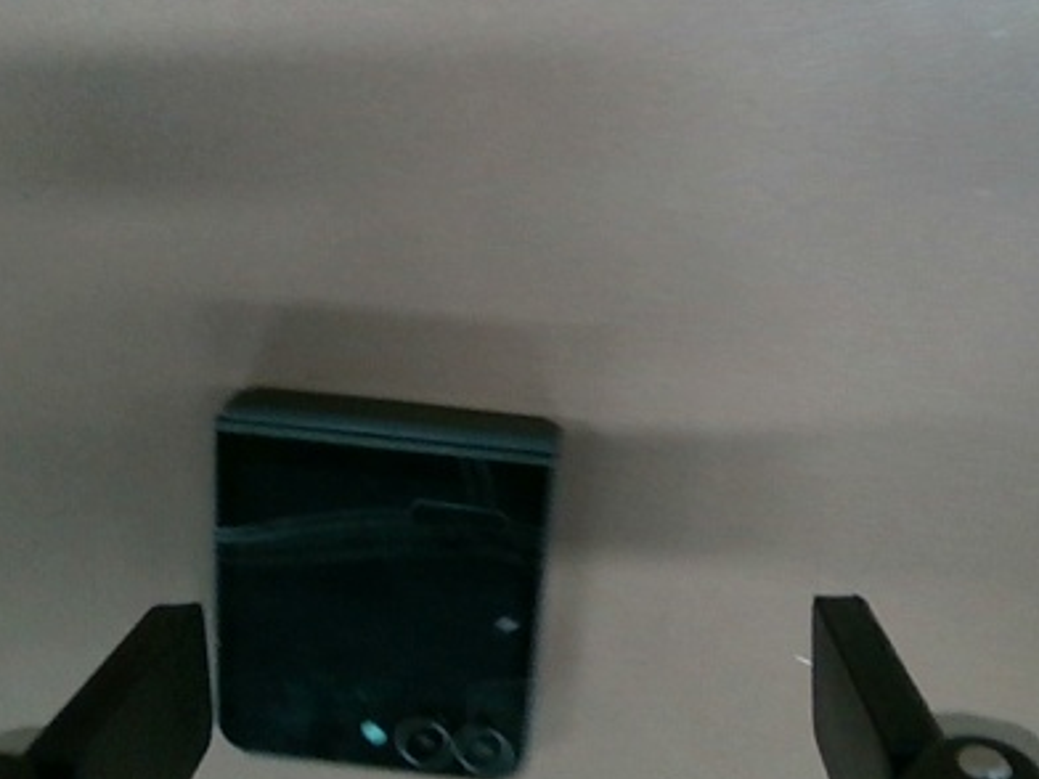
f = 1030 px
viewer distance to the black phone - 8in
